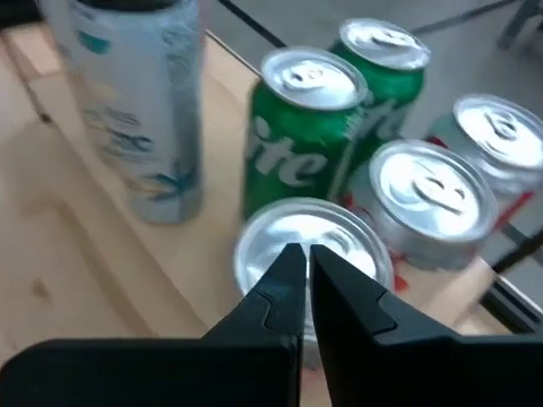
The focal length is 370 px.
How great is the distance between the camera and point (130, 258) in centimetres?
30.0

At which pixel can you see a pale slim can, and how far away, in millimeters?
(140, 107), 183 millimeters

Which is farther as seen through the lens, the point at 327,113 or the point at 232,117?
the point at 232,117

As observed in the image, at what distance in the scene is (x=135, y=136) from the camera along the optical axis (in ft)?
0.648

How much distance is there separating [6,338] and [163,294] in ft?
0.348

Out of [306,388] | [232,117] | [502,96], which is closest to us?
[306,388]

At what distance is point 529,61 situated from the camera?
7.521 feet

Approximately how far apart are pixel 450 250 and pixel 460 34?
9.299ft

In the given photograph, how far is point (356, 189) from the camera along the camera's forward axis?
0.158m

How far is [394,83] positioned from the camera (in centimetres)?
21.0

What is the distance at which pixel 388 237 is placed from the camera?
145mm

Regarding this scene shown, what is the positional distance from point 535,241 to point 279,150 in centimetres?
18.7

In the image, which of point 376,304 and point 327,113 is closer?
point 376,304

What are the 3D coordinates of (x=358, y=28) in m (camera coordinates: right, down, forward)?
(0.054, -0.109, 0.227)

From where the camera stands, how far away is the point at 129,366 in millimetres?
35

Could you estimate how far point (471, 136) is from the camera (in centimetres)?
17.6

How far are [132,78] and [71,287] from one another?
0.611ft

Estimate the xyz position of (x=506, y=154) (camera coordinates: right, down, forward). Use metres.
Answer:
(0.113, -0.024, 0.173)
